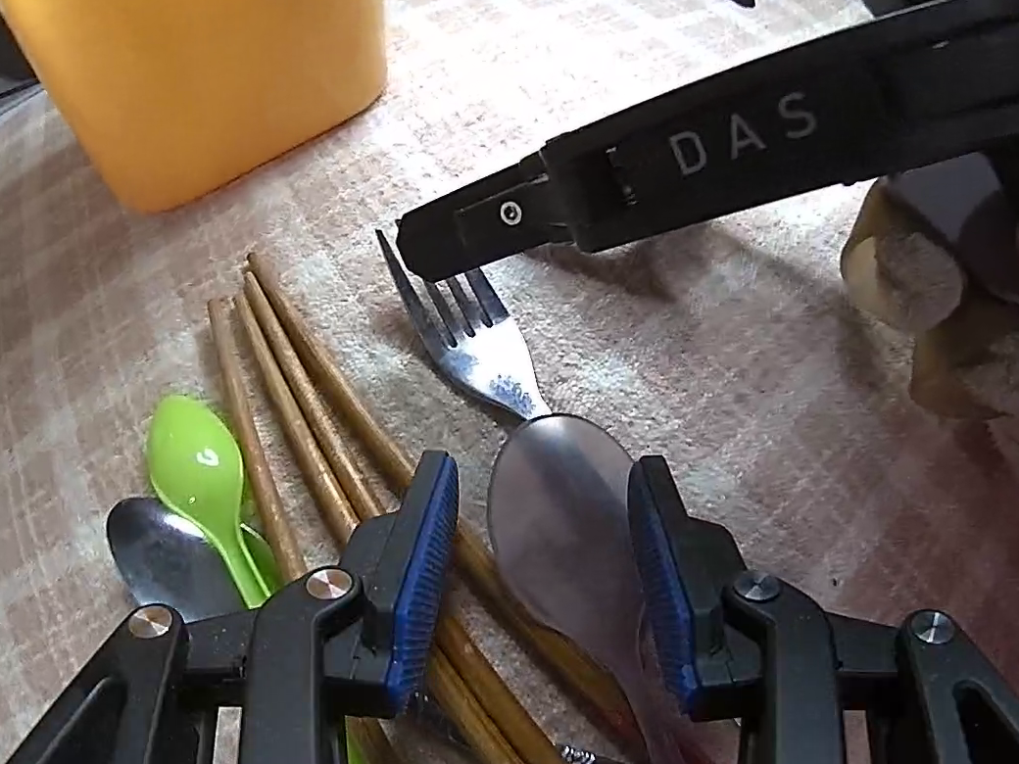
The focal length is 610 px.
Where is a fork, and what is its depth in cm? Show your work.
Location: (479, 351)
Edge pixels: (422, 343), (500, 302)
Span in the image = sqrt((500 - 422)**2 + (343 - 302)**2) = 88 px
Real span ~ 2.2 cm
Depth = focal length * real span / span in the image = 610 * 2.2 / 88 = 15.2 cm
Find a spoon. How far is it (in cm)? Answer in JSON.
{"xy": [561, 479], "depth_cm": 12.3}
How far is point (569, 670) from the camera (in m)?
0.105
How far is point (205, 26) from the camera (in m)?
0.129
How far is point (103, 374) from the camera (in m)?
0.141
